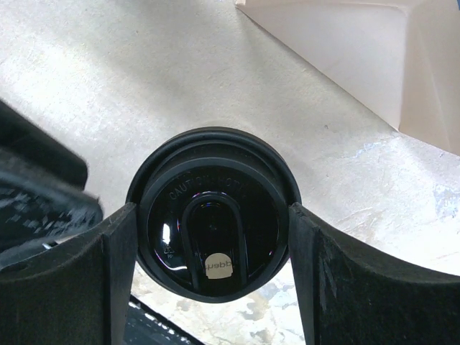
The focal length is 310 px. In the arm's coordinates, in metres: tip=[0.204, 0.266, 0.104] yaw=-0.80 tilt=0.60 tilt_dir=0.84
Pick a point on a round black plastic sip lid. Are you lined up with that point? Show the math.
Round black plastic sip lid: at (215, 215)
Going straight down, the gripper lands at: (213, 209)
Error right in the image: about 0.001 m
Error up in the image: about 0.000 m
Image right, in the arm's axes = (cos(yaw), sin(yaw)) = (cos(-0.80), sin(-0.80)) = (0.697, -0.717)
Image up, in the arm's axes = (-sin(yaw), cos(yaw)) = (0.717, 0.697)
Move = error right * image right + error up * image up = 0.001 * (0.697, -0.717) + 0.000 * (0.717, 0.697) = (0.001, -0.001) m
Target = tip + move = (0.204, 0.266) + (0.001, -0.001) = (0.205, 0.265) m
Length of the move = sqrt(0.001^2 + (-0.001)^2) = 0.001 m
Lined up (within 0.02 m)? 0.001 < 0.02, so yes
